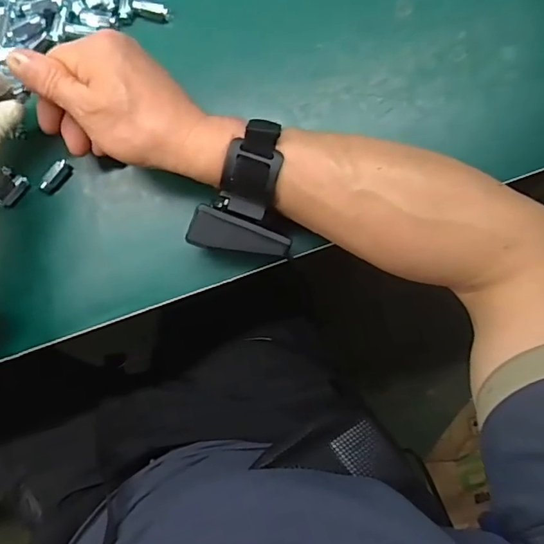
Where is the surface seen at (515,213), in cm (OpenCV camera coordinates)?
(15.0, -3.6, 30.3)

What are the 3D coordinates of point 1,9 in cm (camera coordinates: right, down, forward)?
(-20.5, -19.8, 37.2)

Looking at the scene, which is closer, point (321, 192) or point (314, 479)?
point (321, 192)

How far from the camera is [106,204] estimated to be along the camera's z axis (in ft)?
1.27

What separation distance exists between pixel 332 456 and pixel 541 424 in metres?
0.26

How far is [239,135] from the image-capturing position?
313 millimetres

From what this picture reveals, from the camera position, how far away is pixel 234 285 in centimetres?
53.7

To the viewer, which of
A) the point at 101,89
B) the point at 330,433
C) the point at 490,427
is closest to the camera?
the point at 490,427

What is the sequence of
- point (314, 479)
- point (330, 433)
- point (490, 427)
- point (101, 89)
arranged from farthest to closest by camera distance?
point (330, 433) → point (314, 479) → point (101, 89) → point (490, 427)

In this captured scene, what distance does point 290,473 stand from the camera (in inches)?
15.38

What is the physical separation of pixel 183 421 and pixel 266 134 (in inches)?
13.14

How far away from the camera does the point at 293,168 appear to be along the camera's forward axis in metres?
0.31

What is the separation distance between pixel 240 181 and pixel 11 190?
0.19 m

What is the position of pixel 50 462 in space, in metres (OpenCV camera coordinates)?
(-0.246, 0.211, 0.545)

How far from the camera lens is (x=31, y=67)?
1.019ft

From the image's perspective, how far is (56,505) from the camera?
20.99 inches

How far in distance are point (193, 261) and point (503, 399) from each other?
22.6 centimetres

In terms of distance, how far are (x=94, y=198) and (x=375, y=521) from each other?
0.30 m

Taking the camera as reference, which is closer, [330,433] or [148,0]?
[148,0]

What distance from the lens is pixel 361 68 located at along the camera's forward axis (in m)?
0.38

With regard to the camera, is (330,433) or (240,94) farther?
(330,433)

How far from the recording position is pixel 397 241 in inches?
12.62

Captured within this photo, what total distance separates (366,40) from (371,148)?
0.12 meters
